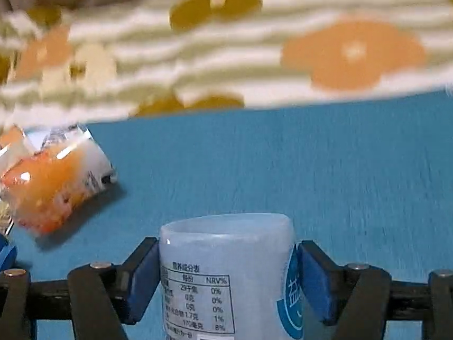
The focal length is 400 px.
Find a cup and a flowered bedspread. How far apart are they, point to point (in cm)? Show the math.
Cup: pixel (230, 281), depth: about 11.1 cm
Flowered bedspread: pixel (380, 28), depth: about 75.4 cm
Gap across the image: about 44.6 cm
Depth gap = 75.4 - 11.1 = 64.3 cm
Straight-line distance = sqrt(gap across the image^2 + depth gap^2) = sqrt(44.6^2 + 64.3^2) = 78.3 cm
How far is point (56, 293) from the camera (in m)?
0.09
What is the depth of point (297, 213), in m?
0.25
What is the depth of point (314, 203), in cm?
25.3
